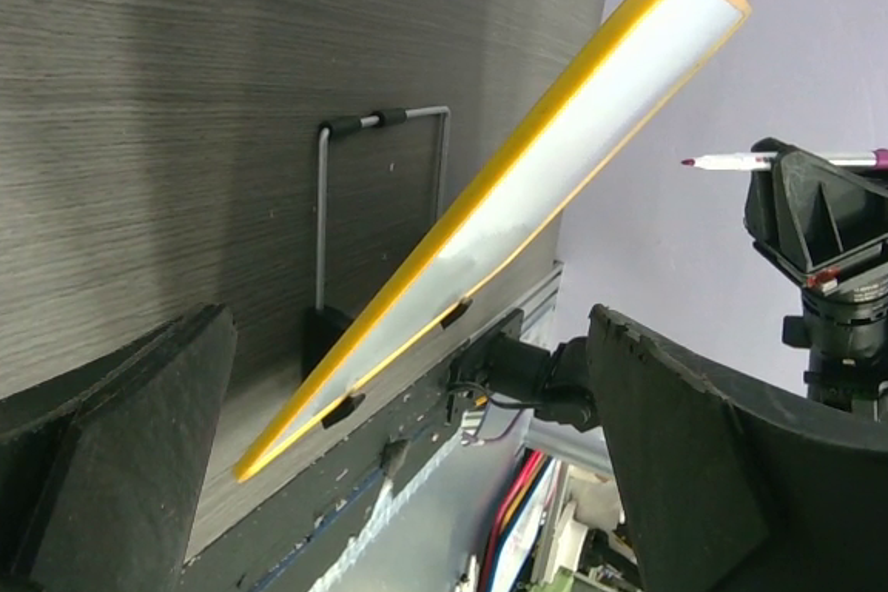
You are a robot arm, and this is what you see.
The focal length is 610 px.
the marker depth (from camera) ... 38.0 cm
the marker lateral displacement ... Right 29.1 cm
